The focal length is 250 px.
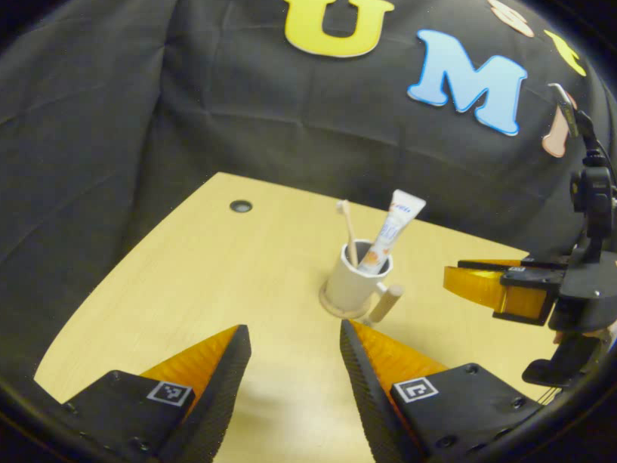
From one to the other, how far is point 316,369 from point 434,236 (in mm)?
438

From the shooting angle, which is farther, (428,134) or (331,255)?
(428,134)

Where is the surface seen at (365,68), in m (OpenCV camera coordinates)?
(0.171, -0.508, 0.513)

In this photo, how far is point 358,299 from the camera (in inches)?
12.15

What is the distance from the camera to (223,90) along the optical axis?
2.021 feet

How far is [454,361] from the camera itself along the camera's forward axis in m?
0.27

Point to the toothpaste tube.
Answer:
[393,224]

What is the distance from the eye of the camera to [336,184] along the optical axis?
0.75 m

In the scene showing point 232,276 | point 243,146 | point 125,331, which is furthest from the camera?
point 243,146

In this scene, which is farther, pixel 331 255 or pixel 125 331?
pixel 331 255

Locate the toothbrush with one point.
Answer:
(347, 229)

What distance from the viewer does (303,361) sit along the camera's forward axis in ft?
0.85

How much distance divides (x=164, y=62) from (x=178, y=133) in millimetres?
345

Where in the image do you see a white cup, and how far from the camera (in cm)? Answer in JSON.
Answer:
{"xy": [351, 286], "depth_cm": 29.3}

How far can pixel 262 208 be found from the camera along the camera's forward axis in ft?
1.62

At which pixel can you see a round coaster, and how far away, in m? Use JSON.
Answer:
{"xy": [330, 307], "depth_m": 0.329}

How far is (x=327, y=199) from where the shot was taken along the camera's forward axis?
1.873ft

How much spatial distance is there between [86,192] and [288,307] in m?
0.71

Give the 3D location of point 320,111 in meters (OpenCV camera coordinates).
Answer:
(0.042, -0.393, 0.621)

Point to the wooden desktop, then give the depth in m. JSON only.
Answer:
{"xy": [224, 279], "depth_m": 0.336}

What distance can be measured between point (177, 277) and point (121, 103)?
659 millimetres

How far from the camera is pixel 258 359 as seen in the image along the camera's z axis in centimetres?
24.8
